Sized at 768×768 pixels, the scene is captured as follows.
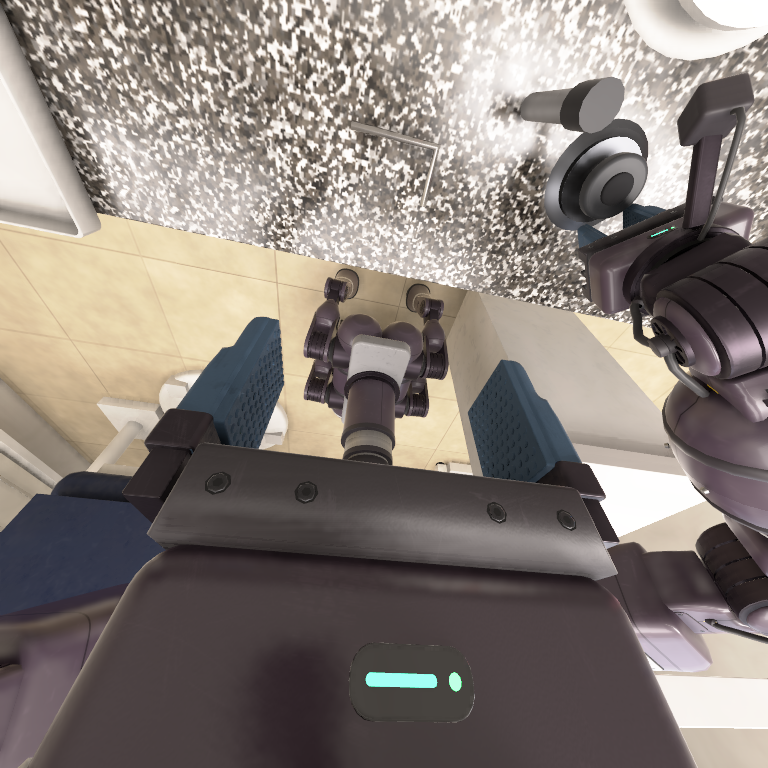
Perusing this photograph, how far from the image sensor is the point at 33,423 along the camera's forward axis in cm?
209.8

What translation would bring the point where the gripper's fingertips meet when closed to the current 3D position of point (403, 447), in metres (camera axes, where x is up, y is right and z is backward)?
(-0.527, 0.159, -2.179)

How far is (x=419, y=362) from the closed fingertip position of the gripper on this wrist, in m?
0.84

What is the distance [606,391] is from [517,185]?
0.77 metres

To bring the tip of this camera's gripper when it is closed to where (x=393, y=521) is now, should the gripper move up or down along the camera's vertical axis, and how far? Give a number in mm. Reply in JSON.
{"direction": "down", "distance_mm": 34}

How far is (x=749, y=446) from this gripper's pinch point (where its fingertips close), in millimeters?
254

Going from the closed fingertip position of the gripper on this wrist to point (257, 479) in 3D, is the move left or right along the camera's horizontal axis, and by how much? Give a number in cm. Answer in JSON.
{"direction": "left", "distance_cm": 2.8}

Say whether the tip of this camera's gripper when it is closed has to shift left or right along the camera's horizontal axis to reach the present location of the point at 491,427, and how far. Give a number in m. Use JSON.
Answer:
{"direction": "right", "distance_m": 0.046}

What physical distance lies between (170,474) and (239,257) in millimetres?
1472

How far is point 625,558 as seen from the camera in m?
0.38

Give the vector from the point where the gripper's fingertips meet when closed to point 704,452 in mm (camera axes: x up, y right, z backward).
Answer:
(-57, 241, -81)

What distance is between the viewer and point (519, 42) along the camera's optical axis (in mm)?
247

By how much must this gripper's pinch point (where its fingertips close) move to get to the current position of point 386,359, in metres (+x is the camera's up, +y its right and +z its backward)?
(0.072, 0.007, -0.760)

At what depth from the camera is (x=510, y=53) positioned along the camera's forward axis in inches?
9.88

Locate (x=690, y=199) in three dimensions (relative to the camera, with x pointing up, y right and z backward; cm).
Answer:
(12.9, 21.4, -19.6)

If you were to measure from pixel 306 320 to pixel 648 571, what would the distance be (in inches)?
58.00

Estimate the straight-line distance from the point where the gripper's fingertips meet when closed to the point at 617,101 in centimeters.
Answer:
23.4

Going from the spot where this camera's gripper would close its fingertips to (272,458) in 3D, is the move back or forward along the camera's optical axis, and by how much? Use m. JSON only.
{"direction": "back", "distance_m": 0.068}

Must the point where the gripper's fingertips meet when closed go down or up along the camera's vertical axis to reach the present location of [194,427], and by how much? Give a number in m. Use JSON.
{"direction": "down", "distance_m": 0.016}

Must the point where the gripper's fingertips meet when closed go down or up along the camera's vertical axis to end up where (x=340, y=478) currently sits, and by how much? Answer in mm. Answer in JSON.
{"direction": "down", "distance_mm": 27}
